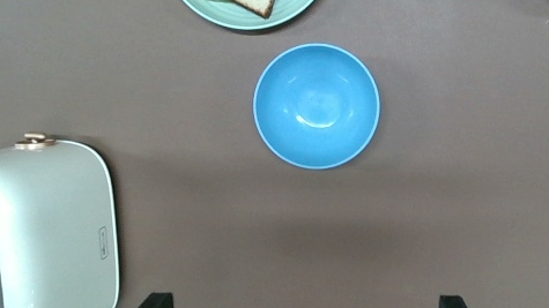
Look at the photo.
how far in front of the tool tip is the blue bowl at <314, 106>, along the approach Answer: 363 mm
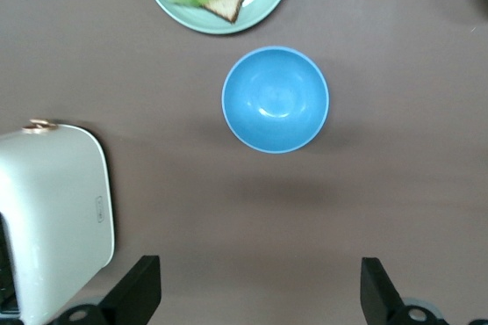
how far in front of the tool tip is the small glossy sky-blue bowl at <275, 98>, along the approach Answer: 315 mm
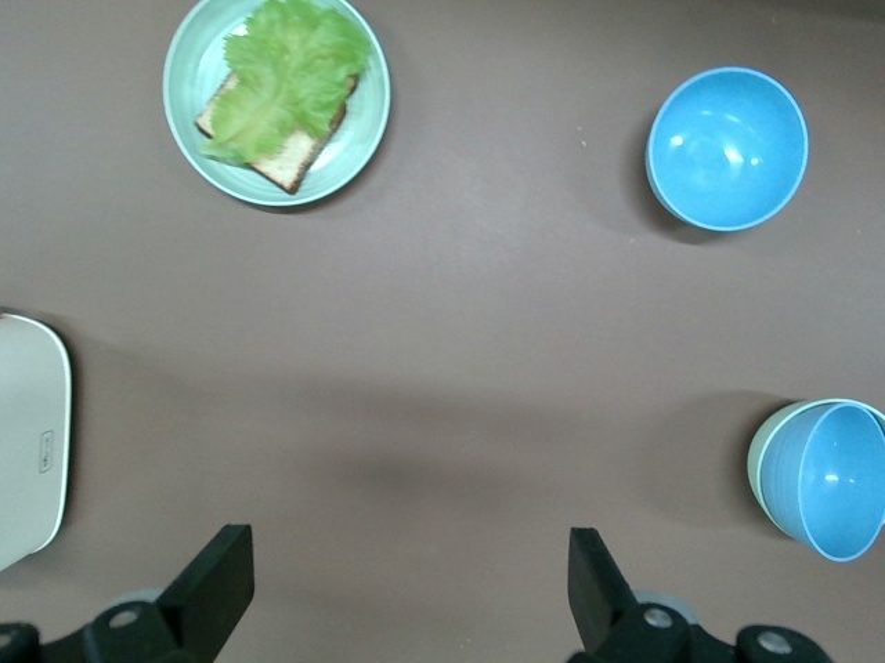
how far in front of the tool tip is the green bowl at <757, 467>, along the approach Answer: 311 mm
